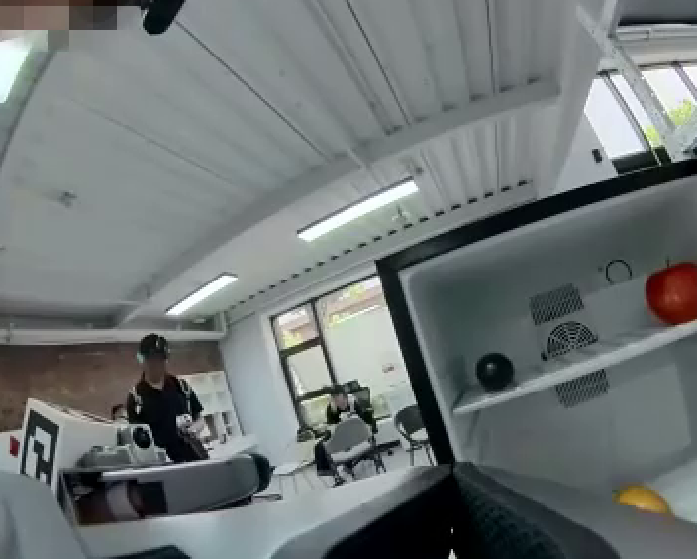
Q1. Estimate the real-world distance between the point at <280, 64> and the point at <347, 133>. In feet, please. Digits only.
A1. 2.6

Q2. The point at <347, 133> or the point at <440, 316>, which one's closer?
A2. point at <440, 316>

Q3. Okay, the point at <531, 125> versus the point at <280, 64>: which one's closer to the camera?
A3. point at <280, 64>

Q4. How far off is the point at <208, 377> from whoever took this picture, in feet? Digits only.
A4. 14.8

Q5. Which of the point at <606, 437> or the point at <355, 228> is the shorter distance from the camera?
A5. point at <606, 437>

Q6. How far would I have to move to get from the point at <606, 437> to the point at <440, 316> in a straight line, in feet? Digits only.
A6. 1.2

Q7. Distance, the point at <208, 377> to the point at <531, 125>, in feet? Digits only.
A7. 17.3

